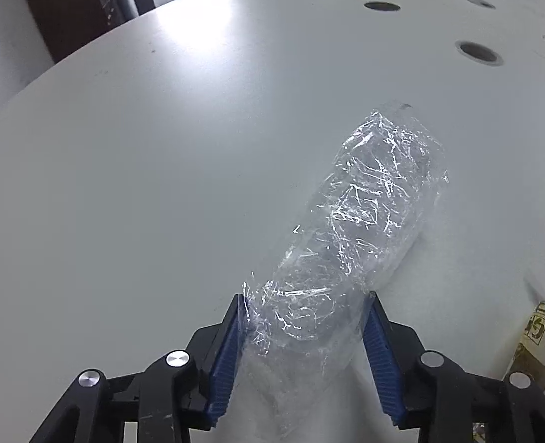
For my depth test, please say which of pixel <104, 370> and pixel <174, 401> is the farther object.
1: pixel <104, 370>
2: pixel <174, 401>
1

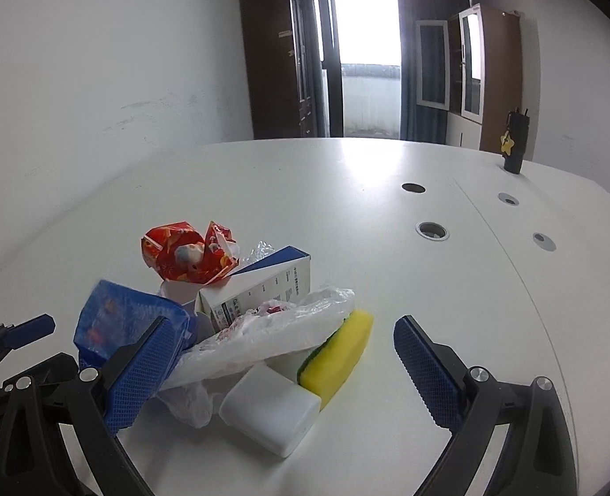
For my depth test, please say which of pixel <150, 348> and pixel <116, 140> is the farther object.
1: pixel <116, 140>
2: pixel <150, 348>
1

